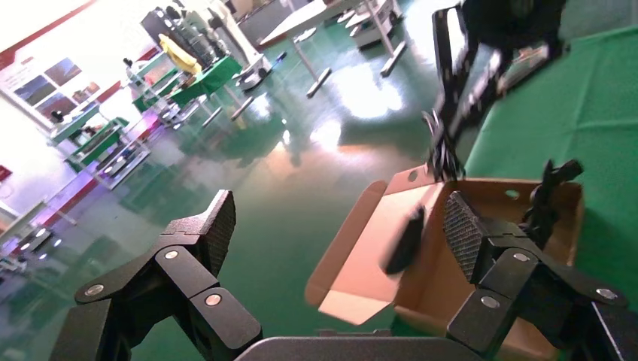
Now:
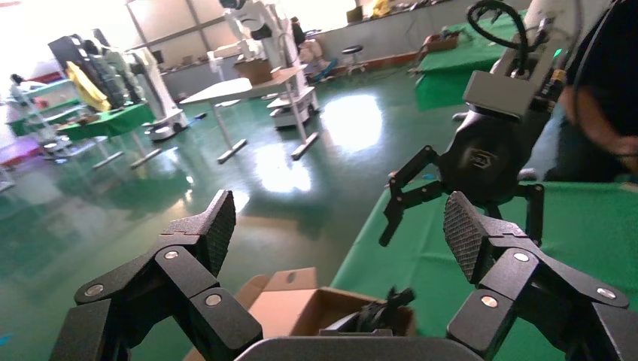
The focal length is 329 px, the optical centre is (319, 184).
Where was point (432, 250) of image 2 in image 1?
[593, 118]
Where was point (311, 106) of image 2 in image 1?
[392, 14]
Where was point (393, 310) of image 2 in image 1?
[552, 187]
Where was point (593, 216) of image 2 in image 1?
out of view
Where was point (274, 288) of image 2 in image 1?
[396, 190]
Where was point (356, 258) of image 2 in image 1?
[486, 145]
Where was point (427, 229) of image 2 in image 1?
[582, 96]
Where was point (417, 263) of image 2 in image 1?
[573, 137]
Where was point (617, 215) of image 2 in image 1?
out of view
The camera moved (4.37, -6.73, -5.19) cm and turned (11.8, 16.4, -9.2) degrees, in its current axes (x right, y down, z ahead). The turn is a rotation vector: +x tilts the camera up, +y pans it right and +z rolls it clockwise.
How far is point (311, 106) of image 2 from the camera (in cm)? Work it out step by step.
In image 1: (392, 14)
Lens distortion: small
With the camera's turn undone = (392, 14) rotated by (-11.8, -16.4, 9.2) degrees = (313, 101)
Disparity in y = 101 - 106 = -5 px, too small to triangulate
Depth: about 424.5 cm
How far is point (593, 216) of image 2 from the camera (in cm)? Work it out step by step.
In image 1: out of view, so can't triangulate
Depth: about 65.3 cm
